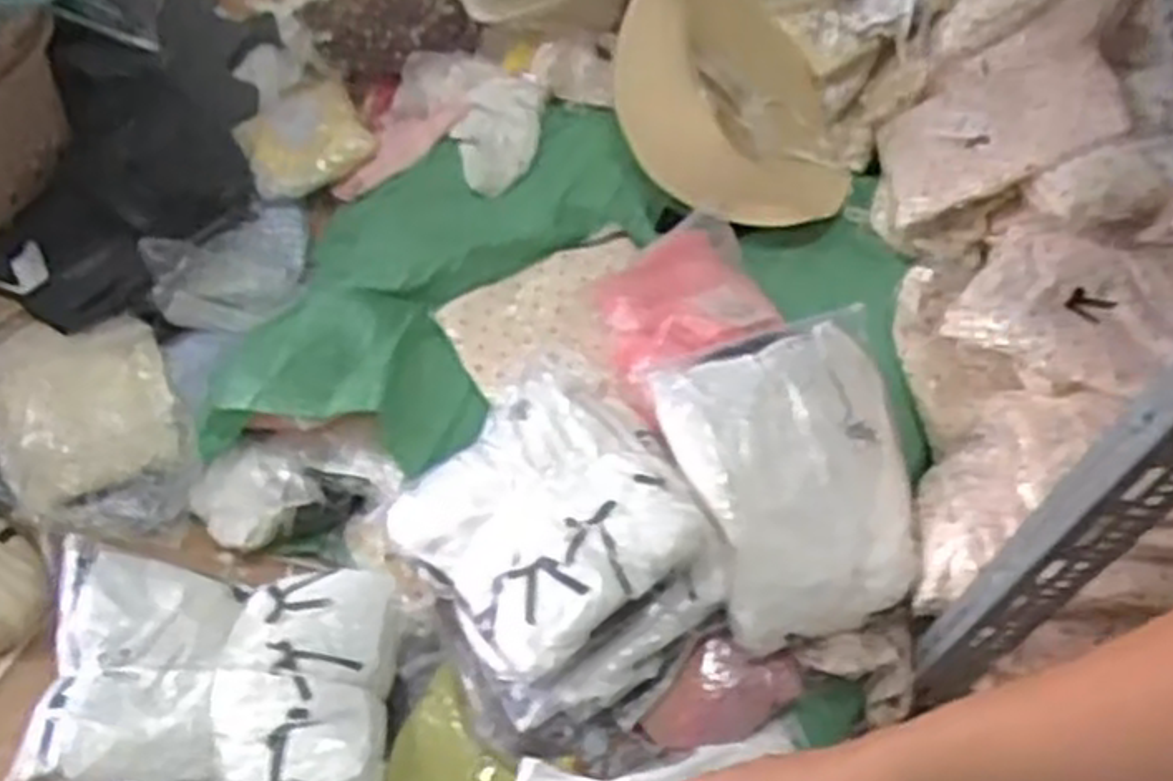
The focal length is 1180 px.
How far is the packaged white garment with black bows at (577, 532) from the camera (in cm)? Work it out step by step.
Edges: (485, 420), (655, 674)
Physical size ≈ 31.9 cm
Apparent size = √((655 − 485)² + (674 − 420)²) = 306 px
Depth = focal length × physical size ÷ apparent size = 1180 × 31.9 ÷ 306 = 123.0 cm
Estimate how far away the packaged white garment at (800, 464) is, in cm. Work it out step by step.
Edges: (757, 343), (857, 629)
Physical size ≈ 31.9 cm
Apparent size = √((857 − 757)² + (629 − 343)²) = 303 px
Depth = focal length × physical size ÷ apparent size = 1180 × 31.9 ÷ 303 = 124.2 cm
